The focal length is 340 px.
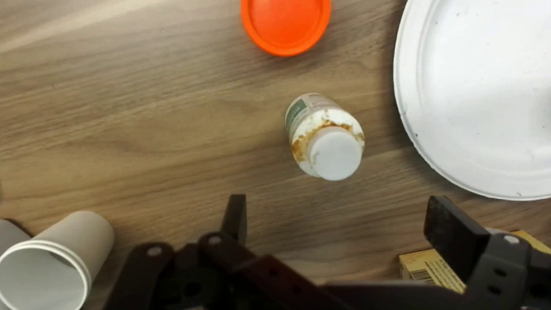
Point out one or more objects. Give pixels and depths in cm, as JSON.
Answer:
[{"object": "green-labelled bottle", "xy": [325, 138], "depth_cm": 16.9}]

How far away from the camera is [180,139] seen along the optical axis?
266 millimetres

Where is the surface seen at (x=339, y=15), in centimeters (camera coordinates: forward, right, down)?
(24.3, 4.5, -10.0)

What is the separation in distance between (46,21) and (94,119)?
2.90 inches

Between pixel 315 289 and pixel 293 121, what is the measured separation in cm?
13.9

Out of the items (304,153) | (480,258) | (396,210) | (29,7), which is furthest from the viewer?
(396,210)

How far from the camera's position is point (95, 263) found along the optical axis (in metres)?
0.25

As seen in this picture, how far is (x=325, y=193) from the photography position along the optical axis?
0.28 m

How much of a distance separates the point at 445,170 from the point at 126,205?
25.7cm

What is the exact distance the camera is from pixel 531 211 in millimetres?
293

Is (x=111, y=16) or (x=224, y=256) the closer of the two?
(x=224, y=256)

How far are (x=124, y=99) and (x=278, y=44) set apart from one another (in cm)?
13.3

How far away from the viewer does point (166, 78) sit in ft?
0.83

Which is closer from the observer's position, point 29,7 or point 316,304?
point 316,304

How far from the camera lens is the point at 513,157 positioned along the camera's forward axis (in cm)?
27.2

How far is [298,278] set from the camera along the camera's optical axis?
8.9cm

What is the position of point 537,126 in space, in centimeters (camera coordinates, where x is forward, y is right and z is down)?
(26.8, 20.8, -2.3)

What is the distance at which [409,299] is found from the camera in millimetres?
90
